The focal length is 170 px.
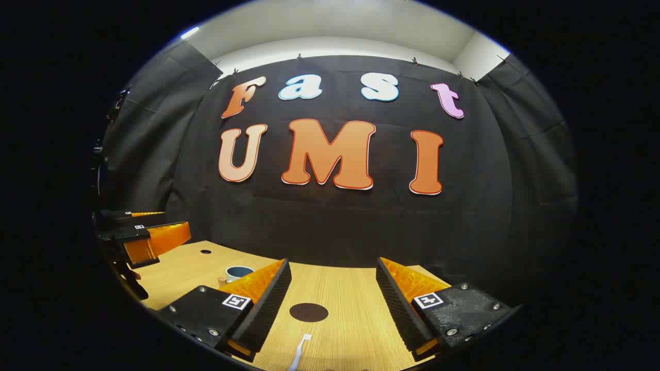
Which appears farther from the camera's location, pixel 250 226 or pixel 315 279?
pixel 250 226

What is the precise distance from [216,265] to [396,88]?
1146 millimetres

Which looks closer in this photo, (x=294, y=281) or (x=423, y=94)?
(x=294, y=281)

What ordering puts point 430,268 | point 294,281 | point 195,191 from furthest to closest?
point 195,191 → point 430,268 → point 294,281

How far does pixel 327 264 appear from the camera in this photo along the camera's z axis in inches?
23.91

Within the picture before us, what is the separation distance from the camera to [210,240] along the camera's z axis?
61.1cm

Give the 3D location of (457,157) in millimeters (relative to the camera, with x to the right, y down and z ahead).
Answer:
(545, -161, 551)

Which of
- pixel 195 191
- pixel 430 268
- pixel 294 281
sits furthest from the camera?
pixel 195 191

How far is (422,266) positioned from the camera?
1.865ft

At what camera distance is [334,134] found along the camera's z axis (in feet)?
2.021

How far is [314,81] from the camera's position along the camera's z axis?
648mm

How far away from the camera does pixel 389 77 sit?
612 mm

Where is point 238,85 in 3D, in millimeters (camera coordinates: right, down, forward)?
(-583, -741, 695)

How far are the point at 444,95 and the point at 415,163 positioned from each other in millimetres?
526

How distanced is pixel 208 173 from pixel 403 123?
0.961 m

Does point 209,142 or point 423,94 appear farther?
point 209,142

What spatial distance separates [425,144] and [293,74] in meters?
0.787

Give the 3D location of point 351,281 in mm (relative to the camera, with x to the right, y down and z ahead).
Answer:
(65, 349, 474)

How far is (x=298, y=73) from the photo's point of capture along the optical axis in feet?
2.175

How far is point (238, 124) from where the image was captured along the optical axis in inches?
26.59

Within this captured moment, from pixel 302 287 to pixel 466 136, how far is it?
97.8 centimetres

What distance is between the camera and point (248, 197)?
0.649 metres

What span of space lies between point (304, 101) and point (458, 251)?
1058 mm
